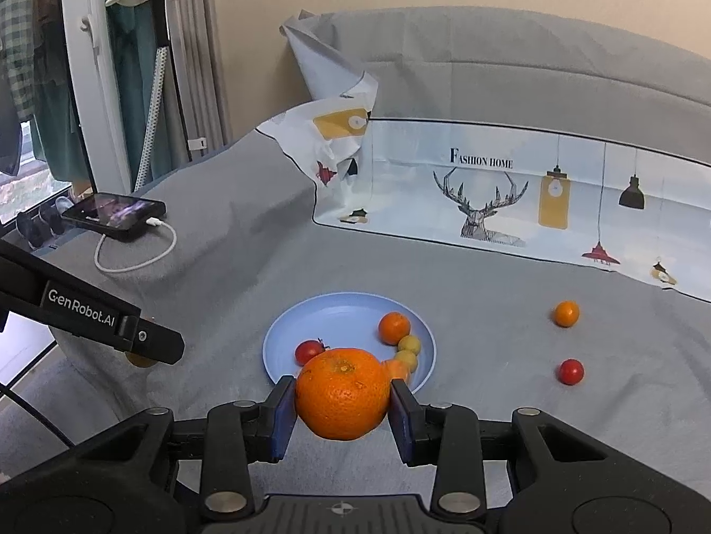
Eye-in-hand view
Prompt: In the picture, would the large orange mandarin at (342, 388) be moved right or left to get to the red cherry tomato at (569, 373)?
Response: Right.

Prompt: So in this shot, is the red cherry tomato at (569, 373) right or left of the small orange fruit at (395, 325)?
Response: Right.

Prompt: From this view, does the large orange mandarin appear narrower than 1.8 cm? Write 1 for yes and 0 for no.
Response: 0

